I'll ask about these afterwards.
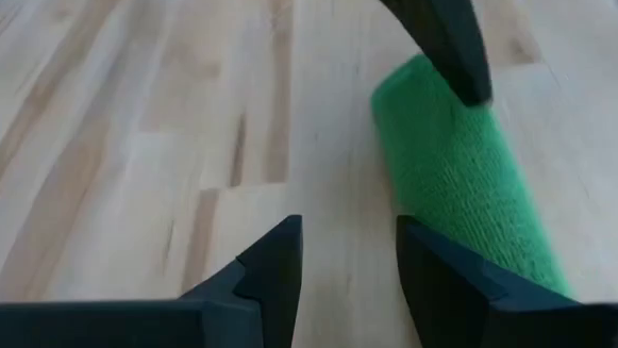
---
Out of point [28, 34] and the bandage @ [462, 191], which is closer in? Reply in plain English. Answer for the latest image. Of point [28, 34] and the bandage @ [462, 191], the shallower in depth is the bandage @ [462, 191].
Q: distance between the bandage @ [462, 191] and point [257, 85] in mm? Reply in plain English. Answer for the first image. The straight-line distance between the bandage @ [462, 191] and point [257, 85] is 133 mm.
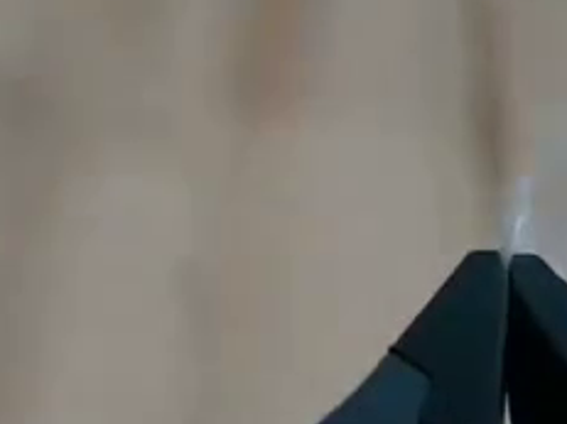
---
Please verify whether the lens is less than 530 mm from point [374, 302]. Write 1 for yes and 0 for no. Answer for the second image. 1
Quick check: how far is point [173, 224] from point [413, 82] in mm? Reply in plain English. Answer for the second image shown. Measured point to point, point [173, 224] and point [413, 82] are 87 mm apart.
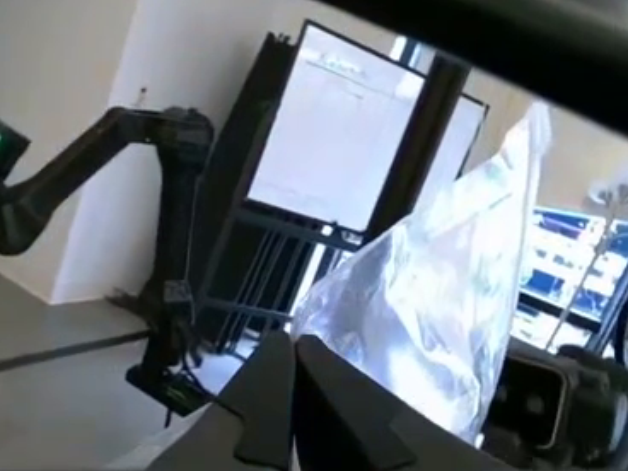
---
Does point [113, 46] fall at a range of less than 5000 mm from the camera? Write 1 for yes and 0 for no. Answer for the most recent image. 1
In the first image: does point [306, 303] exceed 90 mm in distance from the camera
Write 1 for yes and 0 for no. 1
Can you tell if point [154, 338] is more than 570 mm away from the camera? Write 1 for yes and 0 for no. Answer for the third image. 1
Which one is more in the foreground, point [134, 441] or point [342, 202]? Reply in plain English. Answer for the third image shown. Comparing point [134, 441] with point [342, 202], the nearer to the camera is point [134, 441].
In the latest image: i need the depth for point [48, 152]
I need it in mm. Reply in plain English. Point [48, 152] sits 2716 mm from the camera.
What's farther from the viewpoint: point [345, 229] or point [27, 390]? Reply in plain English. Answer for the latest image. Given point [345, 229] and point [27, 390], the farther one from the lens is point [345, 229].
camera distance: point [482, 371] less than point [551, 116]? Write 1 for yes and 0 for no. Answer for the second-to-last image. 1
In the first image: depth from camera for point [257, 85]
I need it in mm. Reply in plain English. From the lens, point [257, 85] is about 193 mm away.
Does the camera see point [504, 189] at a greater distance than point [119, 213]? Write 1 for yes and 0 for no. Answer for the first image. 0
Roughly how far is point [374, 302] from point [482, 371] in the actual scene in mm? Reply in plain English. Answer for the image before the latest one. The straight-line distance between point [374, 302] and point [482, 371] is 159 mm.
